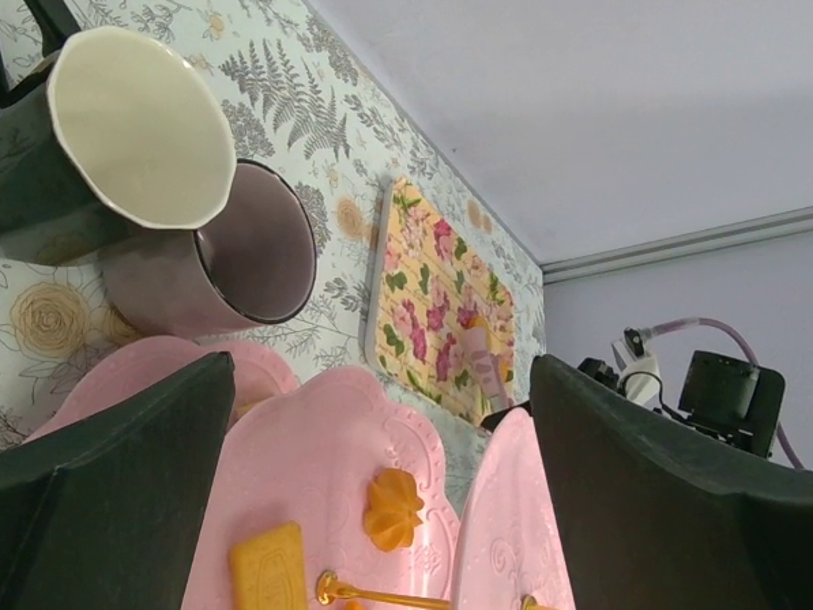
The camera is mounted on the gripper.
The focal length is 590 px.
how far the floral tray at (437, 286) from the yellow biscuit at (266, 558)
~17.1 inches
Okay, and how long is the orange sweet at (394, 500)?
~1.7 inches
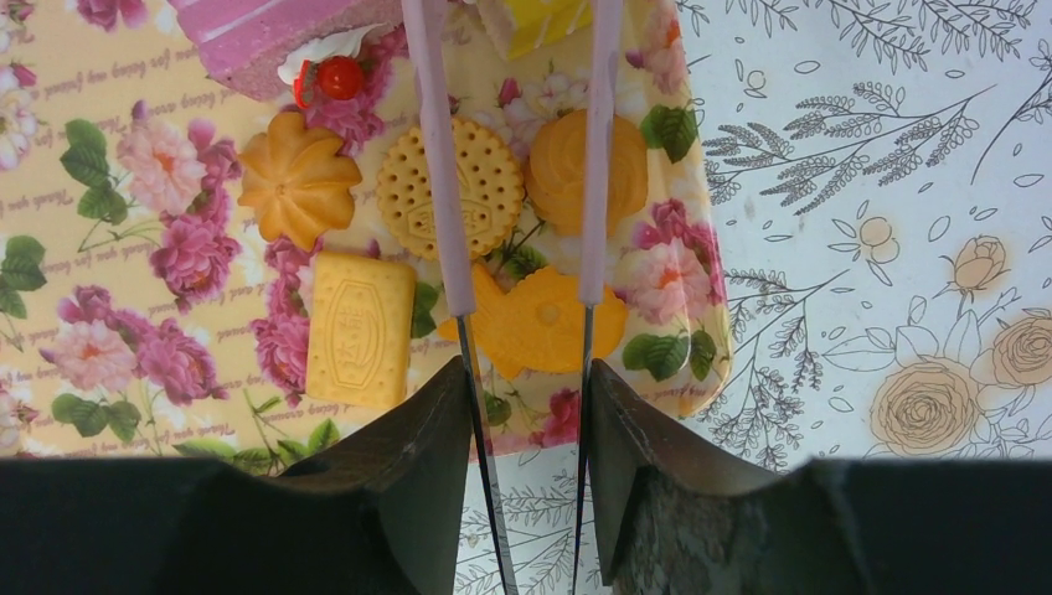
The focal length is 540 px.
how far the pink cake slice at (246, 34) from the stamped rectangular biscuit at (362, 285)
~3.2 inches
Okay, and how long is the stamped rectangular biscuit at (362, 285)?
~2.1 inches
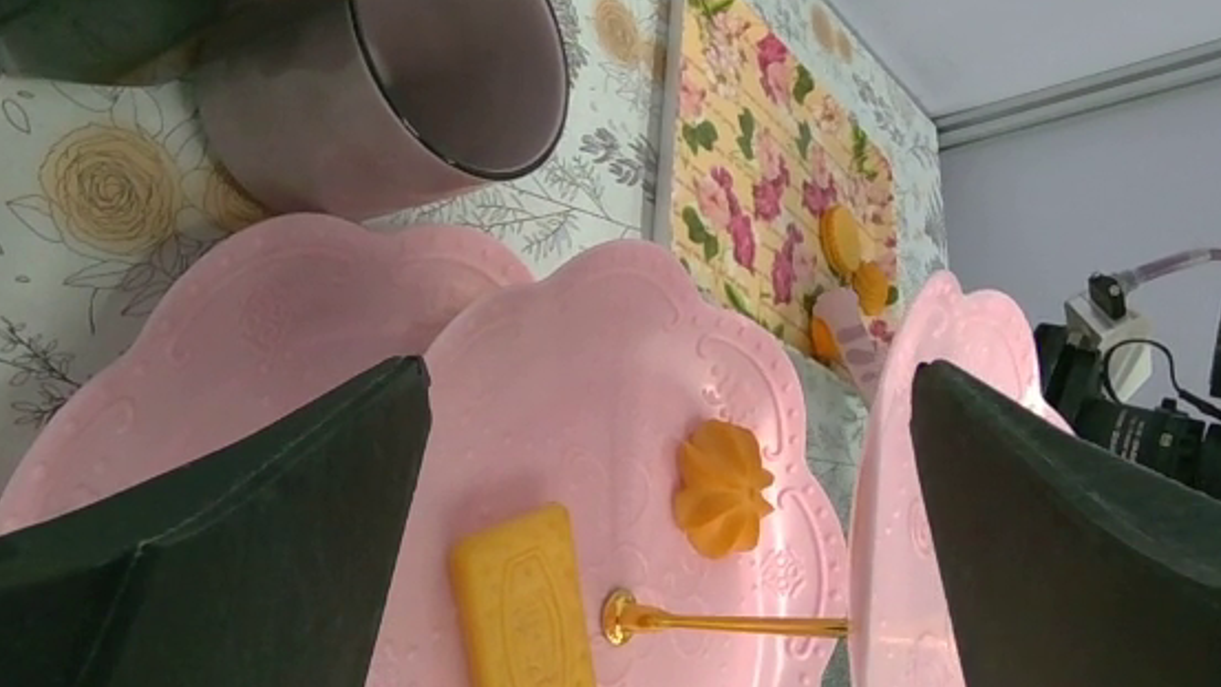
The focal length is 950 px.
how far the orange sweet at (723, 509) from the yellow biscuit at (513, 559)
~3.3 inches
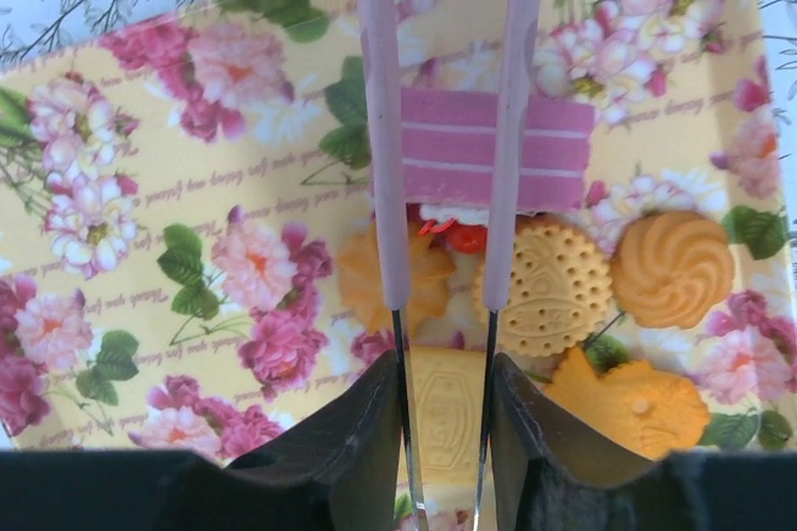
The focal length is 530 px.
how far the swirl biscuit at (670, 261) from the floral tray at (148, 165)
~7.2 inches
